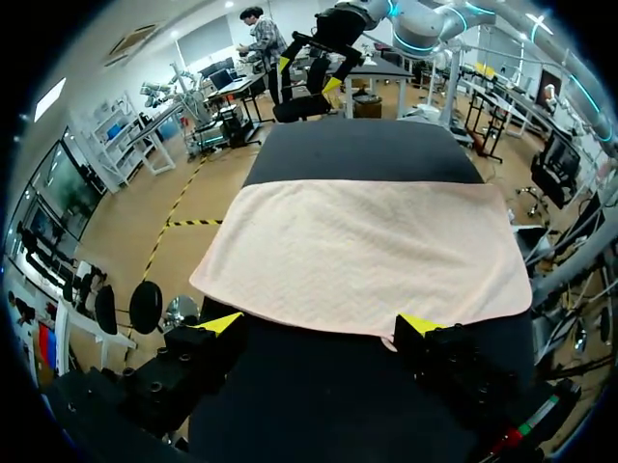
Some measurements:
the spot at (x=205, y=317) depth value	32.3 cm
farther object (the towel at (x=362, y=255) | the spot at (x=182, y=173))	The spot at (x=182, y=173)
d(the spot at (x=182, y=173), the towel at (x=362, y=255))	244.2 cm
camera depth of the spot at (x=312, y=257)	36.2 cm
